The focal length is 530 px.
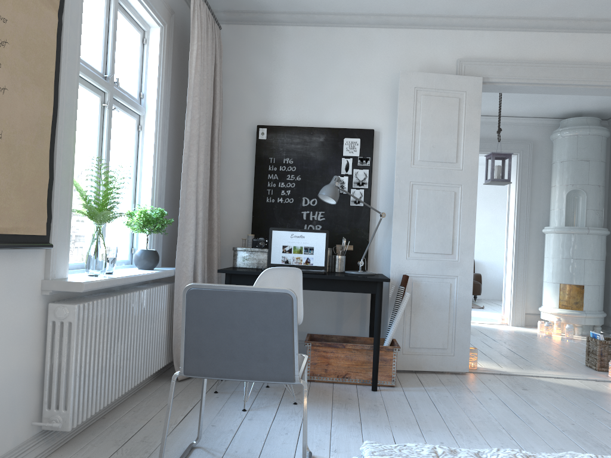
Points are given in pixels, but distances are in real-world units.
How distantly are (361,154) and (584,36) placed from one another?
78.4 inches

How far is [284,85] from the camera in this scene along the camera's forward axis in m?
4.35

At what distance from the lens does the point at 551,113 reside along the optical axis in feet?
22.5

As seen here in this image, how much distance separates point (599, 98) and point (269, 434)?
560cm

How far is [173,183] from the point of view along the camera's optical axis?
3.93m

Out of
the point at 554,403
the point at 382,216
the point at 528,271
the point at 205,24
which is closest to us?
the point at 554,403

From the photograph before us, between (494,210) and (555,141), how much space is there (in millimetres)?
4338

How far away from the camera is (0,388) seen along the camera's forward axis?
2005 millimetres

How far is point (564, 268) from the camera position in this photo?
21.6 ft

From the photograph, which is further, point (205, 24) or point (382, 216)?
point (382, 216)

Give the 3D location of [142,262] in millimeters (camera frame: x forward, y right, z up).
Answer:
(3219, -989, -146)

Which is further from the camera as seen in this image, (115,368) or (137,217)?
(137,217)

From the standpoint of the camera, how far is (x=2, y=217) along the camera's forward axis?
191 cm

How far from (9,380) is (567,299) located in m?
6.30

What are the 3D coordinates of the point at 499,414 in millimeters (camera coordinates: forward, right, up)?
(3171, 1161, -1052)

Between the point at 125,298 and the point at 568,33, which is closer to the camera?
the point at 125,298

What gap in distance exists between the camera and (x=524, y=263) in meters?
7.11

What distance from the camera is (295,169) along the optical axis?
14.0ft

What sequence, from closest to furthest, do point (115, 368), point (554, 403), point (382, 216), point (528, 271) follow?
point (115, 368), point (554, 403), point (382, 216), point (528, 271)

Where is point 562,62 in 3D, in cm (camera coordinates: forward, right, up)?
(417, 202, 139)

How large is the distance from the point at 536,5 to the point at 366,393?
308 cm

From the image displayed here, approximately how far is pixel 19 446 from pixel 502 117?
6723mm

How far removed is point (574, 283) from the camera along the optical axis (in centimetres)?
653
